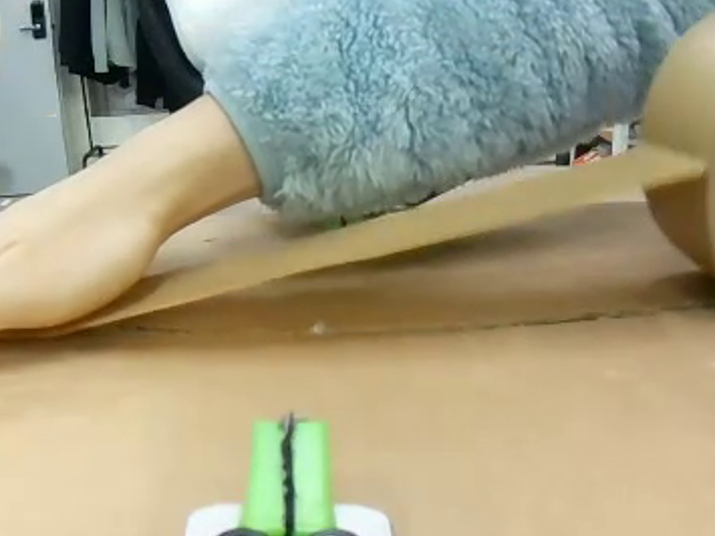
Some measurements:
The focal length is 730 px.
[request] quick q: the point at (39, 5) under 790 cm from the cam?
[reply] Yes
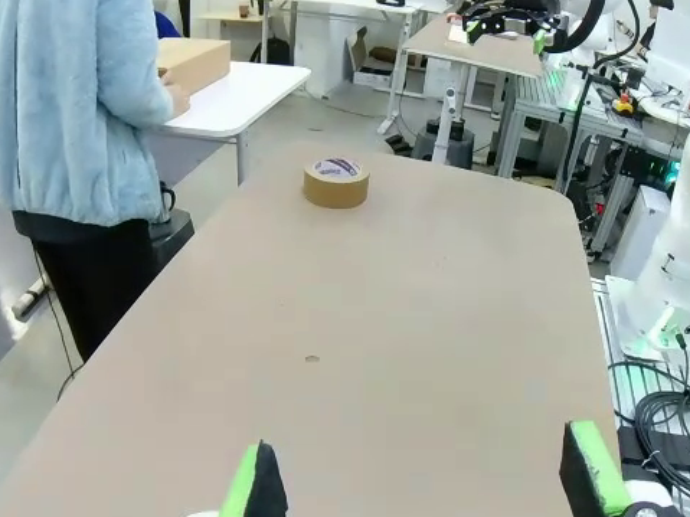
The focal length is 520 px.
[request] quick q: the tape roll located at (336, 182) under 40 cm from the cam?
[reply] No
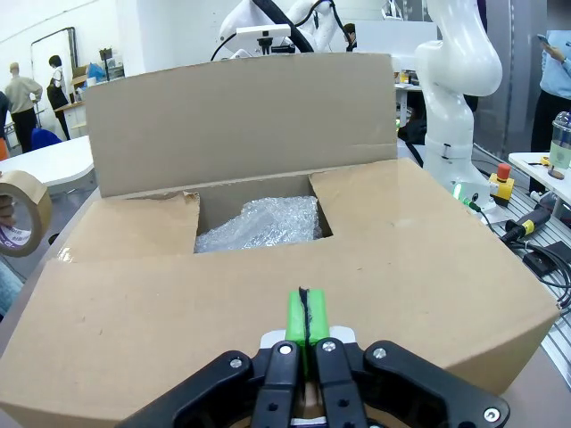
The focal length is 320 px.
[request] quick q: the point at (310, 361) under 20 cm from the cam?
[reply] Yes
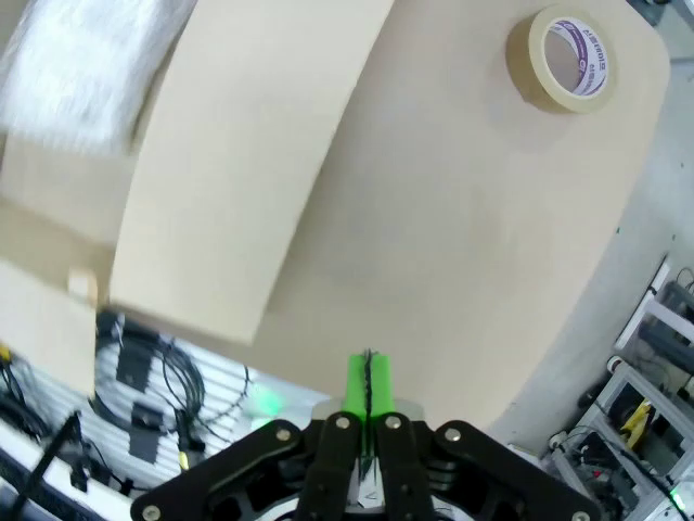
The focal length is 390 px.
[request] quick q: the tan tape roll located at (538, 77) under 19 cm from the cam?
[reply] No
